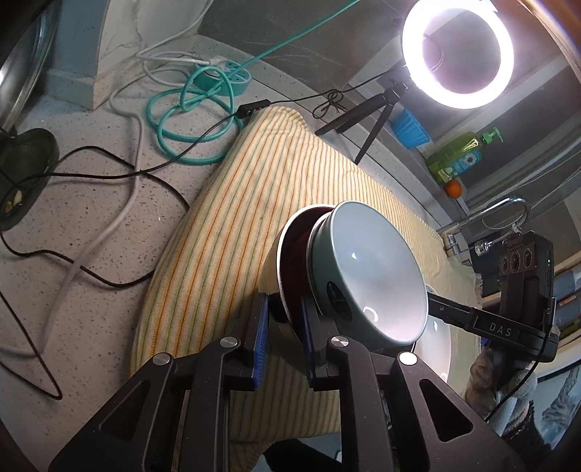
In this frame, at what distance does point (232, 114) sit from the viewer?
10.91 inches

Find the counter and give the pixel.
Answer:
(91, 225)

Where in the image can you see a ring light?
[458, 55]

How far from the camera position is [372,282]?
0.147m

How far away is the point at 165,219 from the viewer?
195 mm

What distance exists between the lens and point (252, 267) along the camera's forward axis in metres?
0.197

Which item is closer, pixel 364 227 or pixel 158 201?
pixel 364 227

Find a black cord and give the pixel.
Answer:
(115, 177)

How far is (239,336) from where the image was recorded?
84 millimetres

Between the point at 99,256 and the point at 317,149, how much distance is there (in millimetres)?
321

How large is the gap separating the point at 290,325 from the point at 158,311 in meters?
0.099

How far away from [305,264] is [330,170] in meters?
0.231

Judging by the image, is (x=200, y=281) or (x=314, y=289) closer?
(x=314, y=289)

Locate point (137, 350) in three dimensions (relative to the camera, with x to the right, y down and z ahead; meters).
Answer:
(-0.107, 0.079, 0.120)

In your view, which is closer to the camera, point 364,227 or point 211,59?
point 364,227

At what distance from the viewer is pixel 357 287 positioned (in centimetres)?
13.5

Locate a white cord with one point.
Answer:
(128, 204)

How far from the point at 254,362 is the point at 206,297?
0.348ft

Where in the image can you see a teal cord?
(189, 138)

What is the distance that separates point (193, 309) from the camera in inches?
6.05

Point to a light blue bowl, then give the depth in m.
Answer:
(374, 276), 0.152 m

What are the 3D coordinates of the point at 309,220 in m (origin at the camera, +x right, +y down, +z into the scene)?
(0.016, -0.014, 0.154)

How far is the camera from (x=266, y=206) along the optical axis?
23.0 cm
